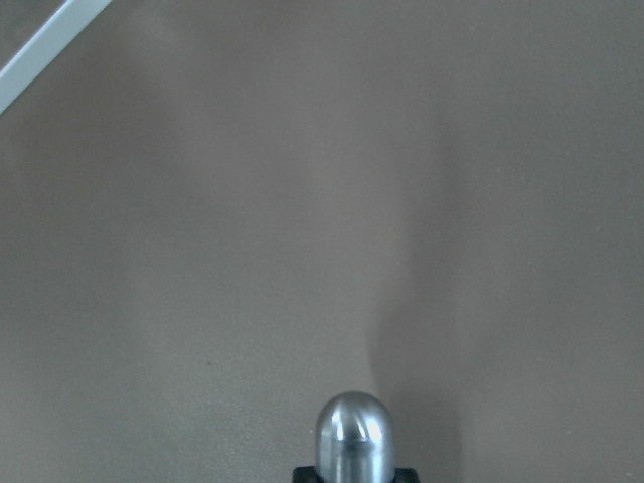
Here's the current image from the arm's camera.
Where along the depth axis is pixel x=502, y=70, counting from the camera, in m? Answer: 0.144 m
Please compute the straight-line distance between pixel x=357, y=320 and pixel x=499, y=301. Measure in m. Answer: 0.049 m
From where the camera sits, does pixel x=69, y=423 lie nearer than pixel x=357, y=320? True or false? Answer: False
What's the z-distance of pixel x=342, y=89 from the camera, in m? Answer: 0.156 m
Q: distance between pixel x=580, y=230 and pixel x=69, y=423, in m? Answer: 0.224 m
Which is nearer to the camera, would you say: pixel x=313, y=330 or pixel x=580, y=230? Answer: Pixel x=580, y=230
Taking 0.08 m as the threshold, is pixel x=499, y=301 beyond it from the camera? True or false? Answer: True
